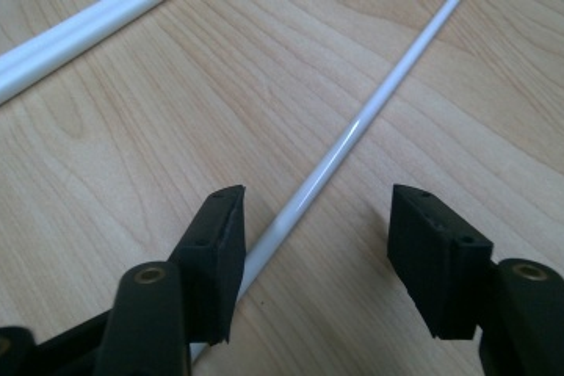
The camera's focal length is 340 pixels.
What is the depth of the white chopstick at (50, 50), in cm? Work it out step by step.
Physical size ≈ 1.3 cm
Endpoints: (40, 34), (60, 66)
Size in the image = √((60 − 40)² + (66 − 34)²) = 38 px
Distance from the camera = focal length × physical size ÷ size in the image = 340 × 1.3 ÷ 38 = 11.6 cm
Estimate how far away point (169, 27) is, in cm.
13.1
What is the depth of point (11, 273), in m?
0.106
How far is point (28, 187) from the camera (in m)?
0.113
